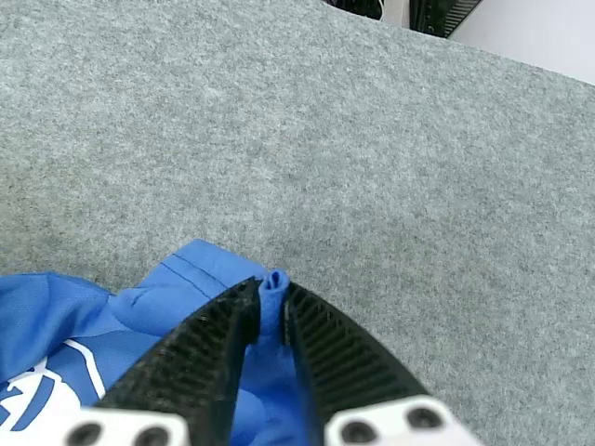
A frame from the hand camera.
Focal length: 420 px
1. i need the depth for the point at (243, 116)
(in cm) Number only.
30.9
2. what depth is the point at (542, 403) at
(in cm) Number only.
30.5
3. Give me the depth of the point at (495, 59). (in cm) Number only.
36.7
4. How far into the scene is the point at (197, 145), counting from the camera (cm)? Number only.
29.7
